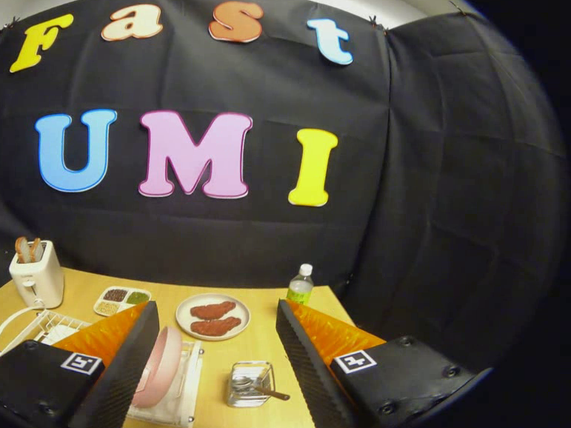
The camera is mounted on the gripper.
Prompt: Please report the distance between the lens and the compartment tray near (121, 299).
Response: 52.8 centimetres.

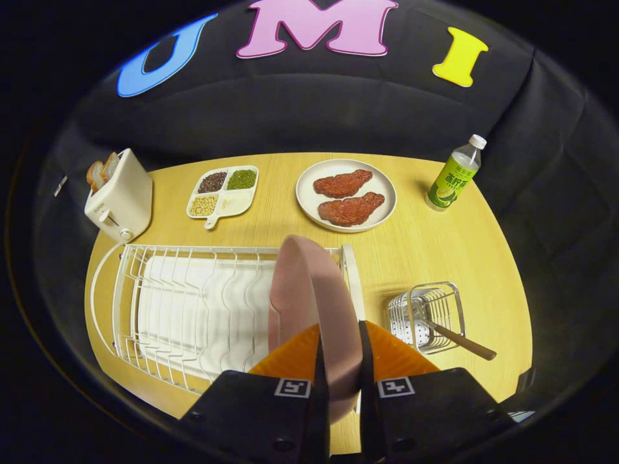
Prompt: Please report the distance between the lens and the table near (483, 258).
Response: 32.5 centimetres.

